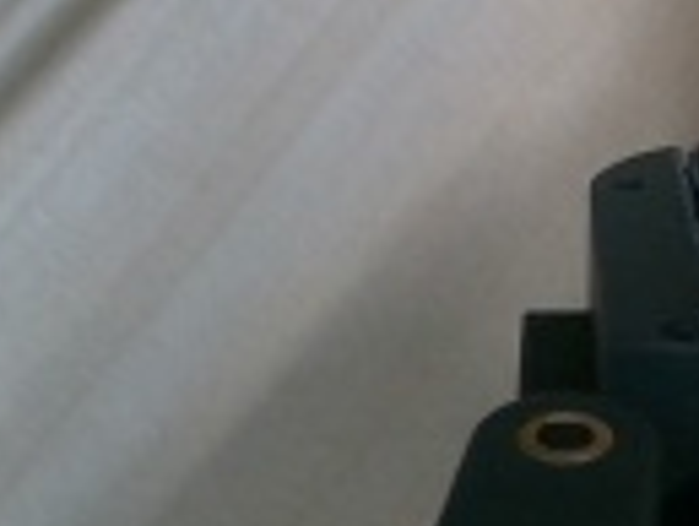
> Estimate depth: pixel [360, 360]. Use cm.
Looks like 13.0 centimeters.
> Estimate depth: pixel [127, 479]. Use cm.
Looks like 12.9 centimeters.
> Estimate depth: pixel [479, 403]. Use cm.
Looks like 12.8 centimeters.
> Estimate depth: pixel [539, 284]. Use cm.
Looks like 13.0 centimeters.
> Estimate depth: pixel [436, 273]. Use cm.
Looks like 13.1 centimeters.
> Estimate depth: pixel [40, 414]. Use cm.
Looks like 13.0 centimeters.
